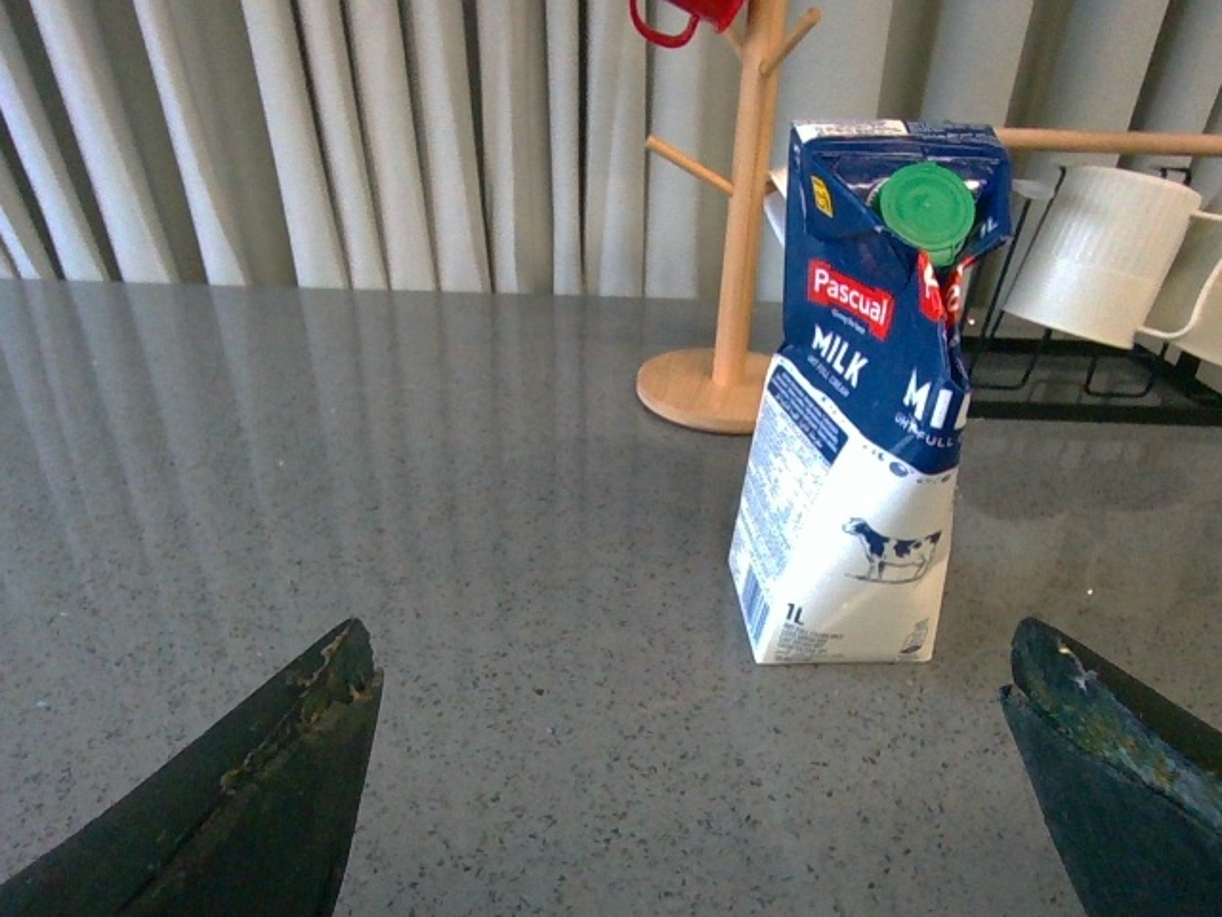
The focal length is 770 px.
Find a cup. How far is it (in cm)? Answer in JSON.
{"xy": [1100, 256], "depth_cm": 46.4}
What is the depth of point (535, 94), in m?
0.664
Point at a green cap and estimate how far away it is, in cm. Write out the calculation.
Position in the image: (927, 205)
Edges: (892, 176), (966, 236)
Span in the image = sqrt((966 - 892)**2 + (236 - 176)**2) = 95 px
Actual span ~ 3.0 cm
Distance = focal length * actual span / span in the image = 770 * 3.0 / 95 = 24.3 cm
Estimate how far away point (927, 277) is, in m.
0.226
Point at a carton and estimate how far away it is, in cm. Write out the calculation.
Position in the image: (846, 507)
Edges: (830, 659), (909, 122)
Span in the image = sqrt((909 - 830)**2 + (659 - 122)**2) = 543 px
Actual span ~ 20.1 cm
Distance = focal length * actual span / span in the image = 770 * 20.1 / 543 = 28.5 cm
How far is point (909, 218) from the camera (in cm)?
23.6
